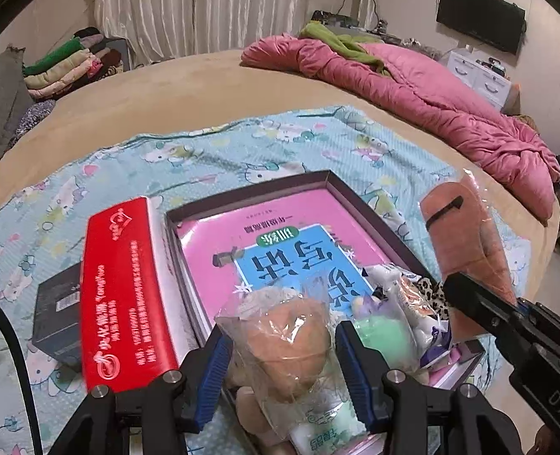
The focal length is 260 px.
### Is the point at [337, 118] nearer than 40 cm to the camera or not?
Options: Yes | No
No

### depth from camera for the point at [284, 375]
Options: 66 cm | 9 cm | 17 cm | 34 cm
9 cm

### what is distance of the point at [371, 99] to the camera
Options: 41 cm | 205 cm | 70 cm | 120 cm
70 cm

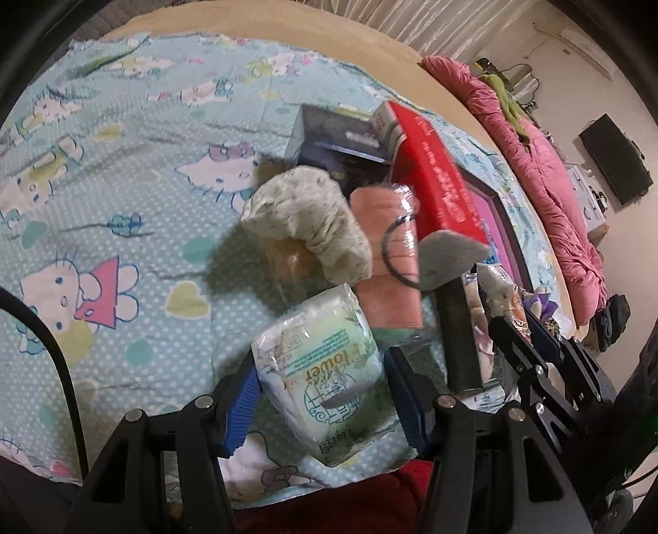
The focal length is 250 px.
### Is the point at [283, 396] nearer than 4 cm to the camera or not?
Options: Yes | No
No

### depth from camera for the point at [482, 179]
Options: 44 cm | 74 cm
44 cm

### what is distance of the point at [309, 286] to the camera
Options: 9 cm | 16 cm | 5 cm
16 cm

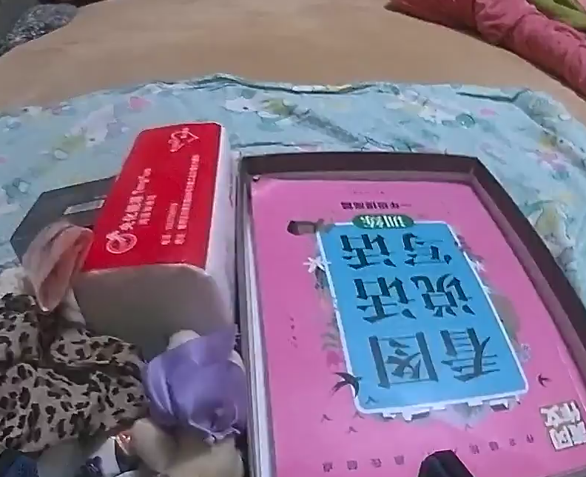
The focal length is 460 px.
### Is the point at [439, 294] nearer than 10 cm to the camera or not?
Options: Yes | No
No

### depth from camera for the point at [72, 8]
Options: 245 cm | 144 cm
144 cm

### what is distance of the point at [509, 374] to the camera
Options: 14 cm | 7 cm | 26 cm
26 cm

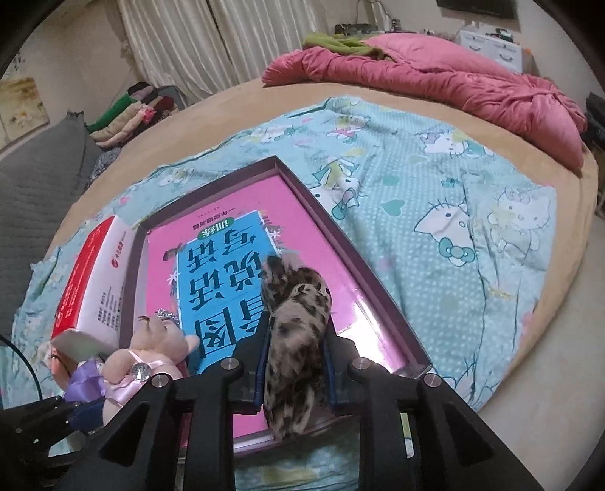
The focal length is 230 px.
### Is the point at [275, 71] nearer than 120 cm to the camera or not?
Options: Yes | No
Yes

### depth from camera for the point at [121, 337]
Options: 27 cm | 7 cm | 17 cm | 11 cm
17 cm

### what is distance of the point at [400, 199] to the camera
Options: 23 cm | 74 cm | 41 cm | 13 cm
23 cm

